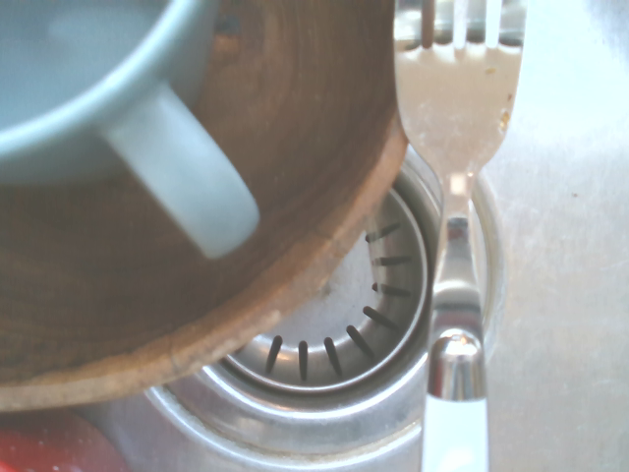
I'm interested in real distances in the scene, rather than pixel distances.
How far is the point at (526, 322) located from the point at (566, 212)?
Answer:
0.038m
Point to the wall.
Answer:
Not found
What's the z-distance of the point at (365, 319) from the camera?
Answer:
0.199m
